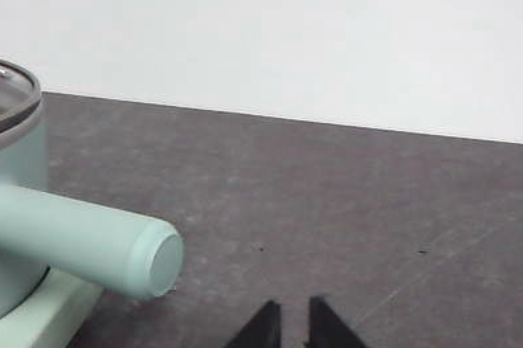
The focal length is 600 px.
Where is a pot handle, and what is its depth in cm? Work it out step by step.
Pixel: (127, 252)
Endpoints: (65, 270), (88, 202)
Apparent span = √((88 - 65)² + (270 - 202)²) = 72 px
Real span ≈ 2.7 cm
Depth = focal length × real span / apparent span = 600 × 2.7 / 72 = 22.5 cm
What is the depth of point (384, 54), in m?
0.717
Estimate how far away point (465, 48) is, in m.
0.704
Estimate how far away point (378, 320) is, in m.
0.387
